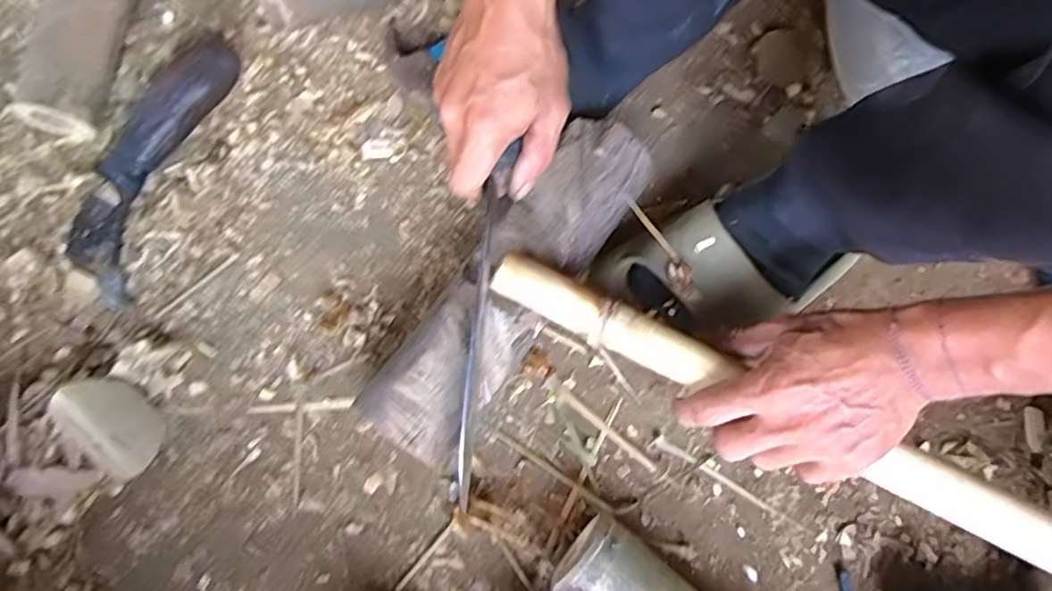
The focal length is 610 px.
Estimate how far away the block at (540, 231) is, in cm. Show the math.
Edge pixels: (617, 123), (396, 446)
Actual span ≈ 28.1 cm
Span in pixels = √((617 − 396)² + (446 − 123)²) = 391 px
Distance = focal length × actual span / span in pixels = 610 × 28.1 / 391 = 43.8 cm
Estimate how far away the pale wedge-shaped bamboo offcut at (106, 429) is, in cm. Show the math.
Edge pixels: (61, 386), (146, 468)
Actual span ≈ 8.1 cm
Span in pixels = √((146 − 61)² + (468 − 386)²) = 118 px
Distance = focal length × actual span / span in pixels = 610 × 8.1 / 118 = 41.9 cm
